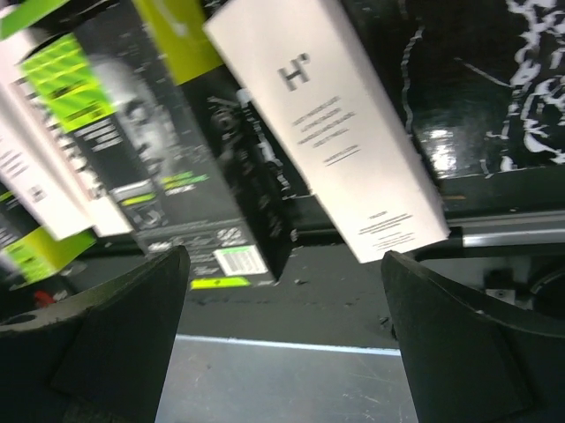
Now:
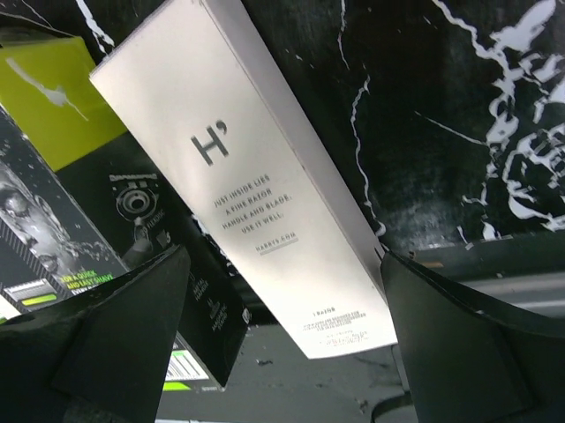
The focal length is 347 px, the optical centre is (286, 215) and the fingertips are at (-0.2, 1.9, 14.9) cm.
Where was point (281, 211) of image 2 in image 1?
[347, 126]
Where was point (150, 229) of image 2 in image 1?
[234, 144]
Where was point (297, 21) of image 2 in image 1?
out of view
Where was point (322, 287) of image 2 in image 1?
[377, 194]
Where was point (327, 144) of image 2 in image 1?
[381, 83]
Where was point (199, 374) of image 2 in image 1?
[258, 269]
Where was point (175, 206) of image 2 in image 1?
[249, 133]
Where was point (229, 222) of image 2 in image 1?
[303, 139]
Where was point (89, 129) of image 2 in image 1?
[198, 59]
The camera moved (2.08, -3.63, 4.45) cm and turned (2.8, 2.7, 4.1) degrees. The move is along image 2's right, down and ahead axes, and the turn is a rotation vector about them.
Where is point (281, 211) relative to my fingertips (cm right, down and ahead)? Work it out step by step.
Same point in image 1: (347, 126)
Lens distortion: small
With the camera's turn undone = (347, 126) rotated by (-2.8, -2.7, -4.1) degrees = (324, 141)
Disparity in y = 141 - 211 = -70 px
Pixels from centre = 141 - 215 = -74 px
Depth = (focal length * move down - pixels from centre * move ahead) / disparity = (347 * (-3.63) - (-74) * 4.45) / (-70) = (-1259.61 - (-329.3)) / (-70) = -930.31 / (-70) = 13.3 cm
Right of the camera = (x - centre x) * depth / focal length = (281 - 286) * 13.3 / 347 = -0.2 cm
Down from the camera = (y - centre y) * depth / focal length = (211 - 215) * 13.3 / 347 = -0.2 cm
From the fingertips = (right, down, depth) - fingertips = (-0.2, -0.2, 13.3) - (-0.2, 1.9, 14.9) = (0.0, -2.1, -1.6) cm
Would closing now pinch that exact spot? no
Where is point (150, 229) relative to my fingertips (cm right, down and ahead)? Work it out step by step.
Same point in image 1: (234, 144)
Lens distortion: small
With the camera's turn undone = (234, 144) rotated by (-2.8, -2.7, -4.1) degrees = (213, 165)
Disparity in y = 165 - 229 = -64 px
Pixels from centre = 165 - 215 = -50 px
Depth = (focal length * move down - pixels from centre * move ahead) / disparity = (347 * (-3.63) - (-50) * 4.45) / (-64) = (-1259.61 - (-222.5)) / (-64) = -1037.11 / (-64) = 16.2 cm
Right of the camera = (x - centre x) * depth / focal length = (150 - 286) * 16.2 / 347 = -6.3 cm
Down from the camera = (y - centre y) * depth / focal length = (229 - 215) * 16.2 / 347 = 0.7 cm
From the fingertips = (right, down, depth) - fingertips = (-6.3, 0.7, 16.2) - (-0.2, 1.9, 14.9) = (-6.1, -1.2, 1.3) cm
Would closing now pinch that exact spot? no
